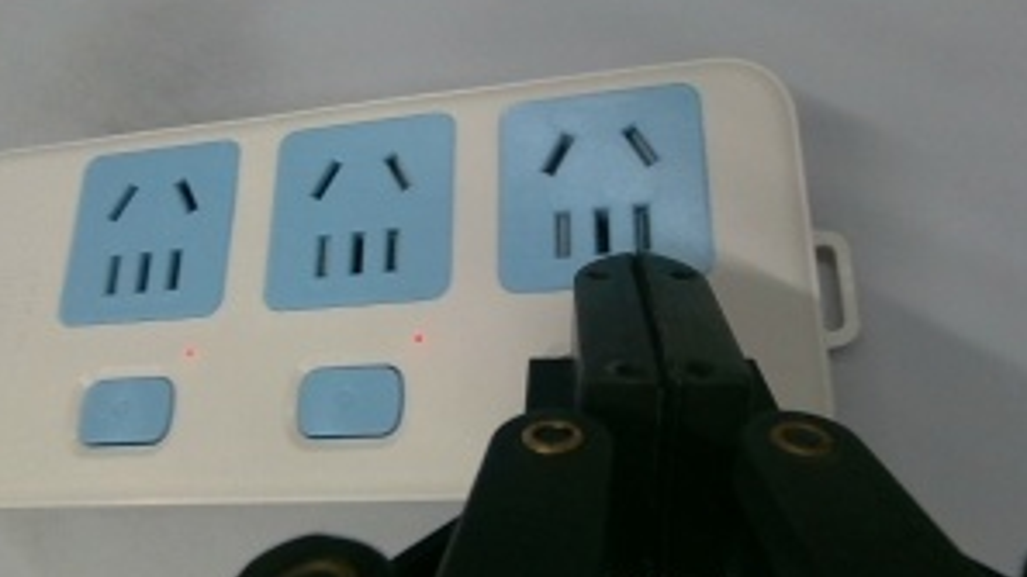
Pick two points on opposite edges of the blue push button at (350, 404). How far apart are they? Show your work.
True size ≈ 1.1 cm
Edges: (350, 367), (350, 437)
Size in pixels = 437 - 367 = 70 px
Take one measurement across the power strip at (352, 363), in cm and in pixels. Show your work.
True size ≈ 6.9 cm
Edges: (320, 113), (370, 500)
Size in pixels = sqrt((370 - 320)^2 + (500 - 113)^2) = 390 px
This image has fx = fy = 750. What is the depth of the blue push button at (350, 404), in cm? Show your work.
Distance = focal length * true size / size in pixels = 750 * 1.1 / 70 = 11.8 cm
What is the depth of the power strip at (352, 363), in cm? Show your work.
Distance = focal length * true size / size in pixels = 750 * 6.9 / 390 = 13.3 cm
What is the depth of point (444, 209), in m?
0.126
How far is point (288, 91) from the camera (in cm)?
17.6
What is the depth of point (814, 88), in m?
0.150
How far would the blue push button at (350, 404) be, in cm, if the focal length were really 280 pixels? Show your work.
Distance = focal length * true size / size in pixels = 280 * 1.1 / 70 = 4.4 cm
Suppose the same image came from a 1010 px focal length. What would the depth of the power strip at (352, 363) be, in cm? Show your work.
Distance = focal length * true size / size in pixels = 1010 * 6.9 / 390 = 17.9 cm
